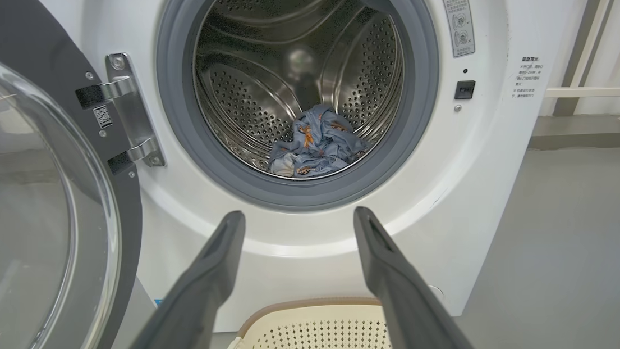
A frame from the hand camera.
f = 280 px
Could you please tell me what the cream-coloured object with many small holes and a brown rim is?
It is a laundry basket.

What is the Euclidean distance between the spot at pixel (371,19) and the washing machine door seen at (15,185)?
22.6 in.

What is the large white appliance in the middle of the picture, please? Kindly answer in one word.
Washer

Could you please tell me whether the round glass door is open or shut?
The round glass door is open.

